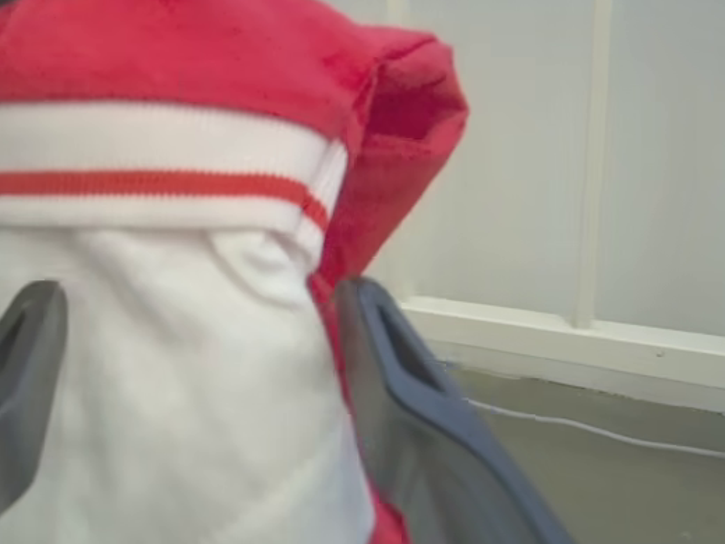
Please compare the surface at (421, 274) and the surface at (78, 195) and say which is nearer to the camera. The surface at (78, 195)
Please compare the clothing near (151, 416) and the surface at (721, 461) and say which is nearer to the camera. The clothing near (151, 416)
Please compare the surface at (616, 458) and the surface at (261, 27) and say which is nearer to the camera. The surface at (261, 27)
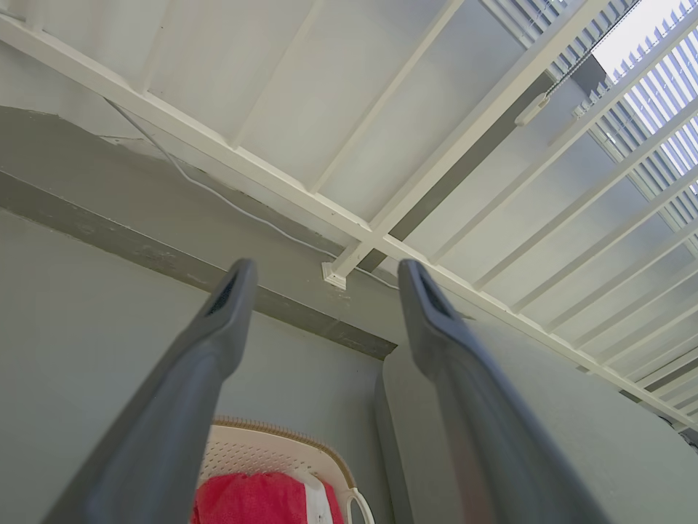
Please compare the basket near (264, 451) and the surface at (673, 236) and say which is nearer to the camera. The basket near (264, 451)
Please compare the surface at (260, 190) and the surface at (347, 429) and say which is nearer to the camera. The surface at (347, 429)
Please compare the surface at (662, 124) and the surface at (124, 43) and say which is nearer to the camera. The surface at (124, 43)
